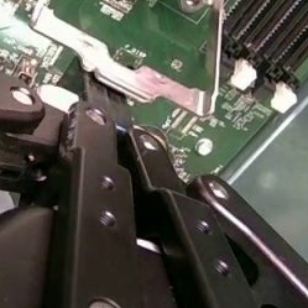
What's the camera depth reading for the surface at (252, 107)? 0.225 metres
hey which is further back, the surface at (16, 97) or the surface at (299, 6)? the surface at (299, 6)
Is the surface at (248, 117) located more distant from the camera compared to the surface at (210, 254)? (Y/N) Y
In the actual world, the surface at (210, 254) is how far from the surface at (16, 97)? 0.053 metres
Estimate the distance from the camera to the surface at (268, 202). 0.213 metres
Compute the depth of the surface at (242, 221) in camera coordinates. 0.119 metres
